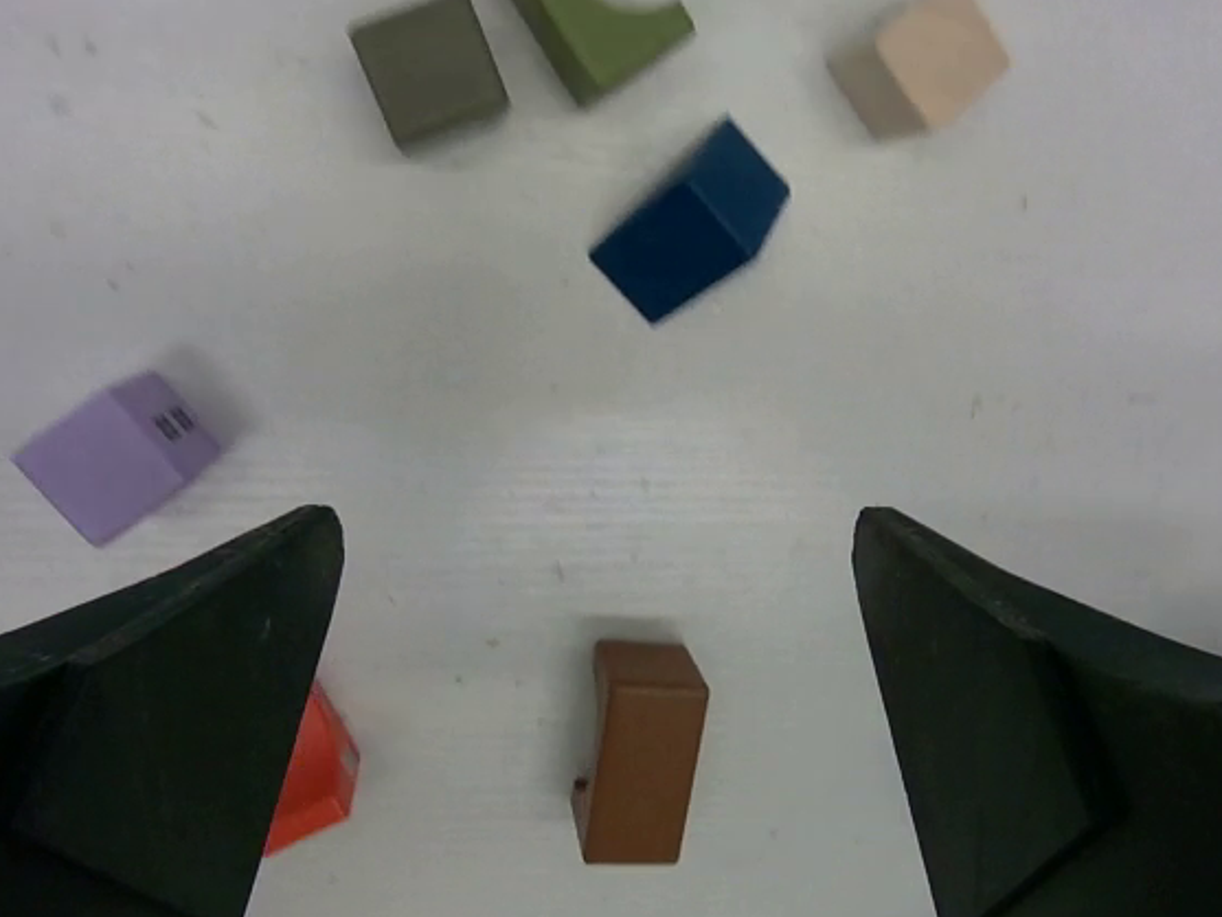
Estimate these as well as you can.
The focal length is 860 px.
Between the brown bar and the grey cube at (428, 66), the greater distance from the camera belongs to the brown bar.
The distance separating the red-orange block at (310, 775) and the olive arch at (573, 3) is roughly 21.6 centimetres.
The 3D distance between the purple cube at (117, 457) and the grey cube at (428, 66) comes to 11.9 centimetres.
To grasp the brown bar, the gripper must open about 3.1 centimetres.
